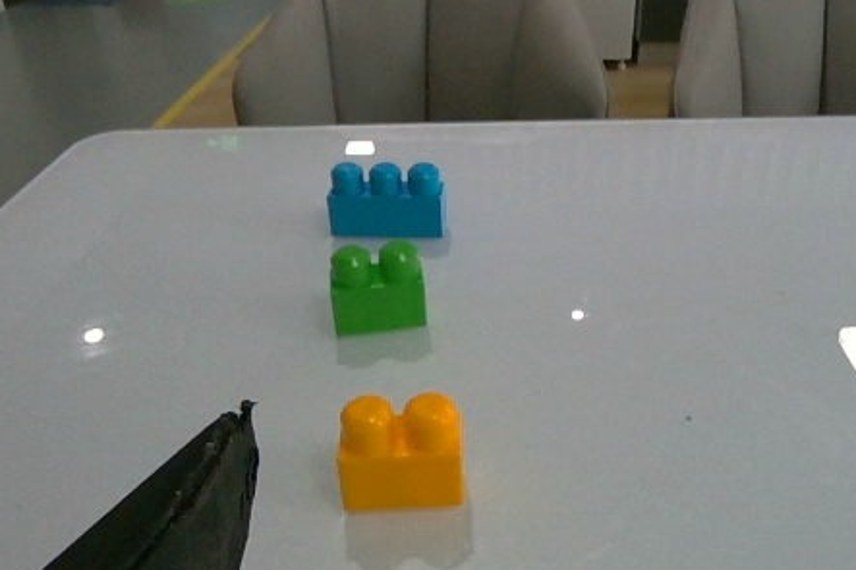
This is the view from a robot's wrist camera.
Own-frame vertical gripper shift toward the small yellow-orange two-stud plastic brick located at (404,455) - Down
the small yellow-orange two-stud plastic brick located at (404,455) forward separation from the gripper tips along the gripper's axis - 20 cm
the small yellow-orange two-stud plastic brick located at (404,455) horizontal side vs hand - Left
